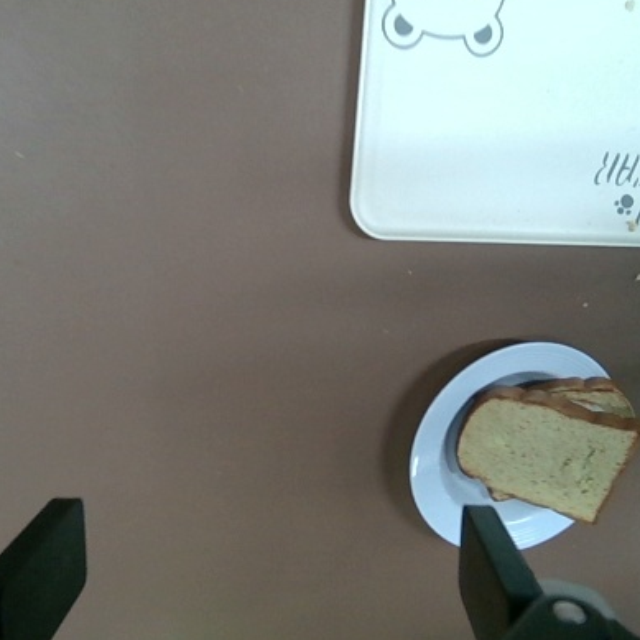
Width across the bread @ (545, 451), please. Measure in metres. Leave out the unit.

0.139

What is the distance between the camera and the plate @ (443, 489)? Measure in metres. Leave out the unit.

0.607

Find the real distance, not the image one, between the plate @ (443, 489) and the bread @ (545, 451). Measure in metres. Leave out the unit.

0.102

